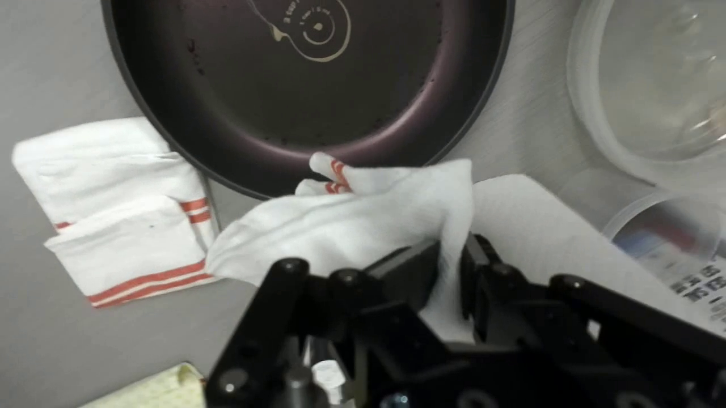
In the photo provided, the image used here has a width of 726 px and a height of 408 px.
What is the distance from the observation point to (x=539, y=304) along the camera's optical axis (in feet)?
0.344

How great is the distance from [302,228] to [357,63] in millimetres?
252

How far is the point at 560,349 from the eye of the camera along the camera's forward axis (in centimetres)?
8.9

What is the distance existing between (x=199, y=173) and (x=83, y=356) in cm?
28.8

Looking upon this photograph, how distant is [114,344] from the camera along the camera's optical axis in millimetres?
500

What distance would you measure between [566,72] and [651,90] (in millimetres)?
101

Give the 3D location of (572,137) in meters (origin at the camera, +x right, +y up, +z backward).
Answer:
(0.225, 0.072, -0.447)

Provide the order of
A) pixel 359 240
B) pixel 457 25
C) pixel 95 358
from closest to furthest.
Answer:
1. pixel 359 240
2. pixel 457 25
3. pixel 95 358

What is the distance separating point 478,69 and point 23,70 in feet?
1.293

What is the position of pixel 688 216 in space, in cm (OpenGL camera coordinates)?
(31.8, -1.1, -40.7)

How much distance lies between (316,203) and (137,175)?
293 mm

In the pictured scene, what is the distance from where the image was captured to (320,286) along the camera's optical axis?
121 mm

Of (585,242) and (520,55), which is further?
(520,55)

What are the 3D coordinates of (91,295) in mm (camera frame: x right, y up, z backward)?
(-297, -99, -456)

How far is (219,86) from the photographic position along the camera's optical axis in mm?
383

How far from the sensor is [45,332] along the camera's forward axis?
0.479 metres

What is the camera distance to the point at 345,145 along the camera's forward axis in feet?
1.371

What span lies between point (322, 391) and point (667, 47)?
19.12 inches

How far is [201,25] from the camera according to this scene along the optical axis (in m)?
0.360

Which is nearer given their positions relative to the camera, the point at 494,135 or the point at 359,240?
the point at 359,240

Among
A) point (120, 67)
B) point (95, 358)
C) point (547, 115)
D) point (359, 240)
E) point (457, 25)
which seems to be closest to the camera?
point (359, 240)

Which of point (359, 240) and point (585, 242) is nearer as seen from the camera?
point (359, 240)

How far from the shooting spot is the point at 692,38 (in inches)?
16.07
